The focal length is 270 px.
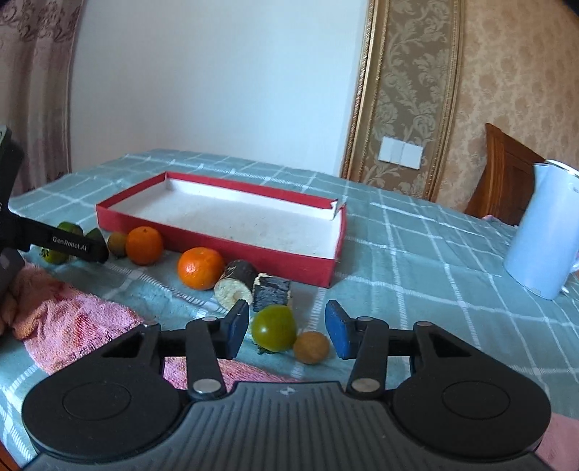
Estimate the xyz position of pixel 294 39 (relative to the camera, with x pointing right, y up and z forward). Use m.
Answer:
(0.028, 0.738, 0.791)

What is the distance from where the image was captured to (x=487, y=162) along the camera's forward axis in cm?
88.5

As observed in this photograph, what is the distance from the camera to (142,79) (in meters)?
0.822

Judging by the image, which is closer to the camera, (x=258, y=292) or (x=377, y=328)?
(x=377, y=328)

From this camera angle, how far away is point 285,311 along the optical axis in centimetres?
19.1

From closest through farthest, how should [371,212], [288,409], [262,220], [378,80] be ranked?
[288,409]
[262,220]
[371,212]
[378,80]

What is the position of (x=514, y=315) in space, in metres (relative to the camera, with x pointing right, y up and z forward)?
(0.314, -0.101, 0.264)

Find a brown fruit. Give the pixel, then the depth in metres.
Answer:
(311, 346), 0.180 metres

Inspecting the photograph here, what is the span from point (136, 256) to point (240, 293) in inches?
4.85

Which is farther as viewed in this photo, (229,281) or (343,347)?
(229,281)

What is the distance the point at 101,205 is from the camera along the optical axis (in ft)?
1.001

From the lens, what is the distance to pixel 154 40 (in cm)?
75.2

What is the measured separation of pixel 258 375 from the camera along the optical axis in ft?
0.539

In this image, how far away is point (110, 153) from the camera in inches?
37.06

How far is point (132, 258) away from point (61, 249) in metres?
0.089

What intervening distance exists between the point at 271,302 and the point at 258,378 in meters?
0.068

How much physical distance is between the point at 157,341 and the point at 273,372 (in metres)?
0.122

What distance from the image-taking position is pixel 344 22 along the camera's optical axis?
0.754m
